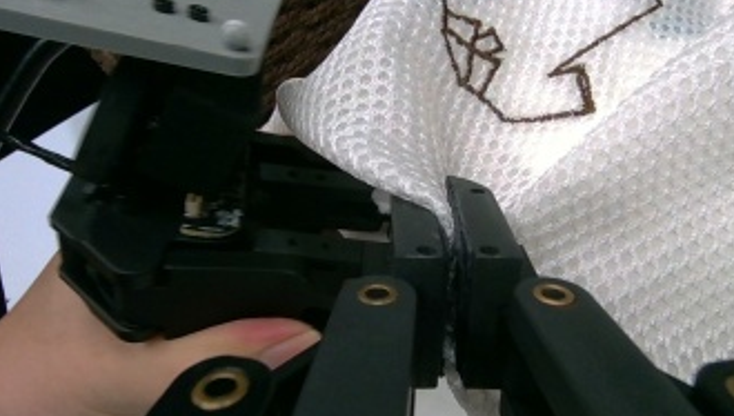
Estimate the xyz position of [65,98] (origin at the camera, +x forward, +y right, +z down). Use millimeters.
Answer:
(492, -297, -108)

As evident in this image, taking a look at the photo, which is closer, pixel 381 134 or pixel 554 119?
pixel 381 134

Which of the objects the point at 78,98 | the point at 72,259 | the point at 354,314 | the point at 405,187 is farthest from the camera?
the point at 78,98

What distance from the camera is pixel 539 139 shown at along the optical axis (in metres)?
0.144

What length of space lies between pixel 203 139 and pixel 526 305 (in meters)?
0.082

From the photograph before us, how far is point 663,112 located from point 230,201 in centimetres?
11.8

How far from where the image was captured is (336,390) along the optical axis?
54 millimetres

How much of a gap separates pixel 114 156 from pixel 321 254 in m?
0.056

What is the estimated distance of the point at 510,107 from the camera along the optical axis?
0.148 metres

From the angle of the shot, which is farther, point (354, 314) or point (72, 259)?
point (72, 259)

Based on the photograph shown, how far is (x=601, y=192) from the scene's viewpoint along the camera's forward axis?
0.388 ft

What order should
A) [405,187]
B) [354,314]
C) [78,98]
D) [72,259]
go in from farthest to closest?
[78,98]
[72,259]
[405,187]
[354,314]

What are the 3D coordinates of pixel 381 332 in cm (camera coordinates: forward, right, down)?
(6.3, 0.2, 1.6)

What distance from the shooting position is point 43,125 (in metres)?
0.487

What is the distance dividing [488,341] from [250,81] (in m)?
0.080

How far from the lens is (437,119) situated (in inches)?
5.32

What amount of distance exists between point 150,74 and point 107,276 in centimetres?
4.9

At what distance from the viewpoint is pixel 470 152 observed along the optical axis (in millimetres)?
141

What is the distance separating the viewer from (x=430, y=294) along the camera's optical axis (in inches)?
3.18

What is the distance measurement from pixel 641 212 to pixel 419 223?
69 millimetres

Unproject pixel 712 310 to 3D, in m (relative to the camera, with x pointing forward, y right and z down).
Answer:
(0.120, 0.090, 0.027)

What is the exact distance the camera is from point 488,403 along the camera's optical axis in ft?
0.287

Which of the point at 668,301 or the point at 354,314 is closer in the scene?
the point at 354,314
